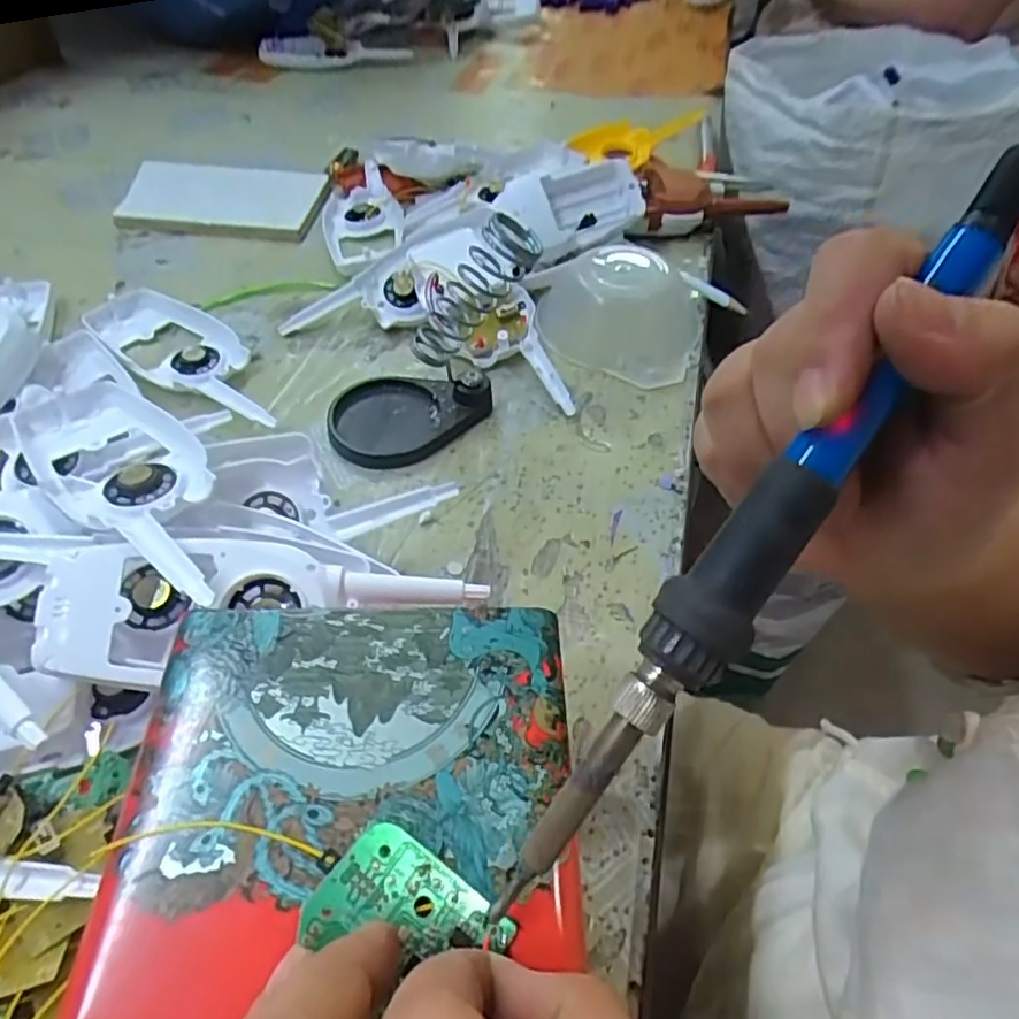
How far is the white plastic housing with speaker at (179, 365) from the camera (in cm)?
44.4
